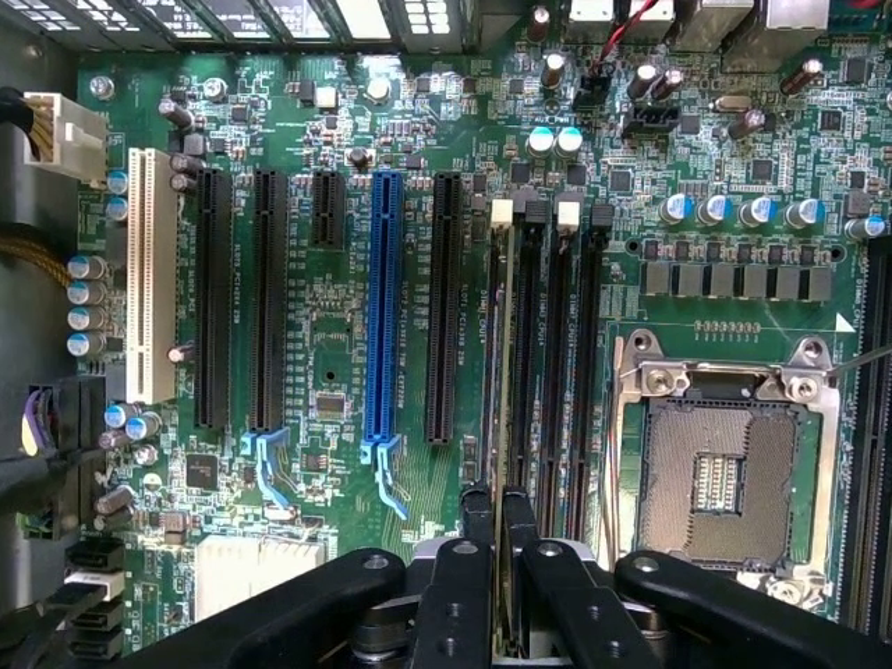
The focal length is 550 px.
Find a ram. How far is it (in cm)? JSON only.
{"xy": [501, 392], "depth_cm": 18.5}
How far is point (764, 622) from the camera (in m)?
0.08
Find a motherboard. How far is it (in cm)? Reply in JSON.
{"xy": [336, 350], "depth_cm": 19.5}
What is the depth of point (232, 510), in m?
0.20
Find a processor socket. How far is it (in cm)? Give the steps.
Position in the image: (725, 462)
Edges: (607, 444), (836, 458)
Apparent size = √((836 − 607)² + (458 − 444)²) = 229 px
Physical size ≈ 7.7 cm
Distance = focal length × physical size ÷ apparent size = 550 × 7.7 ÷ 229 = 18.5 cm
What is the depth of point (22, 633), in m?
0.20
